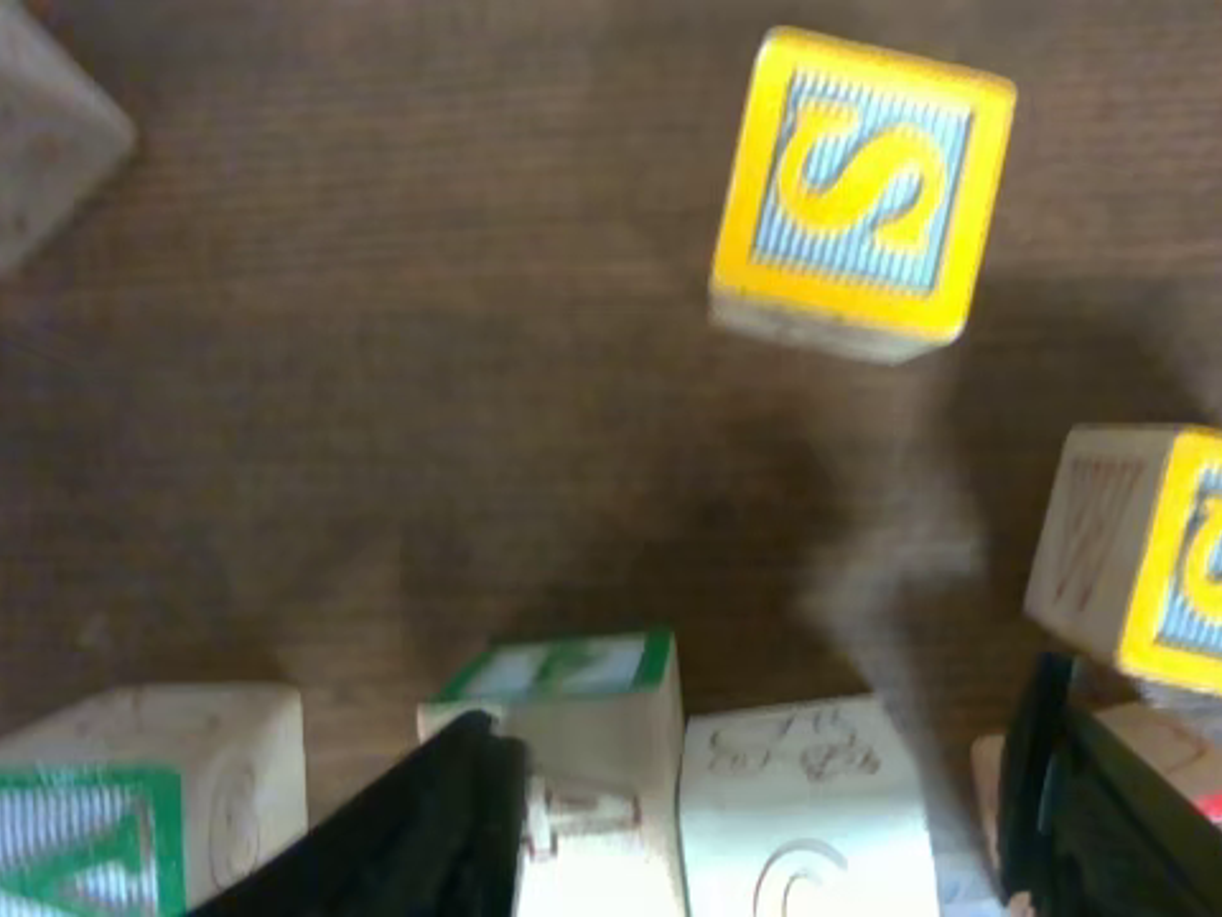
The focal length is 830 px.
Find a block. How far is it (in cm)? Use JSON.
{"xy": [874, 126], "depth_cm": 9.6}
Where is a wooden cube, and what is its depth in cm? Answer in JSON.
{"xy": [581, 696], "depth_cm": 10.0}
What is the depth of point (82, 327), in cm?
12.6
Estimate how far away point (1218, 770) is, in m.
0.104
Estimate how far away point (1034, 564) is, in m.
0.128
